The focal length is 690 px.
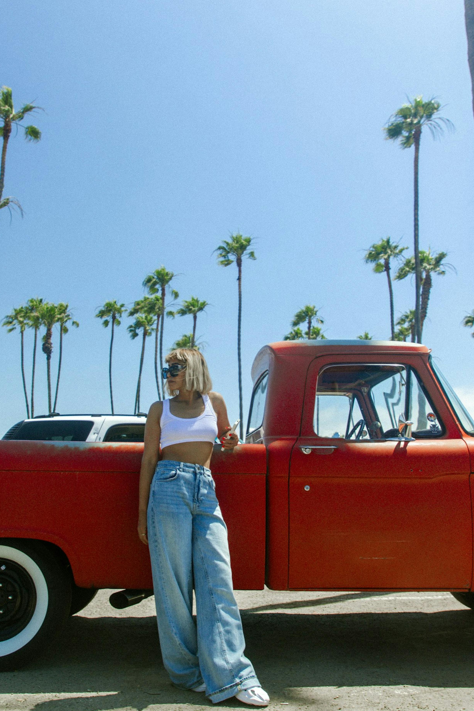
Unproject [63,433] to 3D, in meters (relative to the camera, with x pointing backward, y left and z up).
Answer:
(-7.96, 2.01, -0.91)

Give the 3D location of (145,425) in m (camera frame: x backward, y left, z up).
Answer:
(-4.64, 0.62, -0.47)

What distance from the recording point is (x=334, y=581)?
4.00 m

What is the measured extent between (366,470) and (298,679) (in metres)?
1.25

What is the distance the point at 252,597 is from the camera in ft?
22.0

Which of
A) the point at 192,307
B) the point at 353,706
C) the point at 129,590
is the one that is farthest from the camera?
the point at 192,307

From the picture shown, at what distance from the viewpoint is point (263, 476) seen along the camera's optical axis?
13.4 feet

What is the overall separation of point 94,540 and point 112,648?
1.07 metres

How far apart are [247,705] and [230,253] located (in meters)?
43.2

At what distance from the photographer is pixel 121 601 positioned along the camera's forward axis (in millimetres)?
4112

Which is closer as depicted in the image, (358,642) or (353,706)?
(353,706)

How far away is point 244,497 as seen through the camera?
4.04 meters

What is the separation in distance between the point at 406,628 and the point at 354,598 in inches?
55.1

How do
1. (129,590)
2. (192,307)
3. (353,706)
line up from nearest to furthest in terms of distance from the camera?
(353,706), (129,590), (192,307)

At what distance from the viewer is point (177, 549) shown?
12.2 ft

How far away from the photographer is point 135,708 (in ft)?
11.1

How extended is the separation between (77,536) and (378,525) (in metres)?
1.75

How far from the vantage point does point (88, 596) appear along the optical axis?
16.4 feet

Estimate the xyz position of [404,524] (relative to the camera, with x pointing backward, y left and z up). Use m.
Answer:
(-4.02, -0.98, -1.00)

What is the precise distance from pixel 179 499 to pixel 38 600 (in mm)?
1084

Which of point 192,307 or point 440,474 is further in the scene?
point 192,307

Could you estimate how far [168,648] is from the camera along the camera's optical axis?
369 cm

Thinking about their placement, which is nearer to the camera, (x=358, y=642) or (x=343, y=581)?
(x=343, y=581)
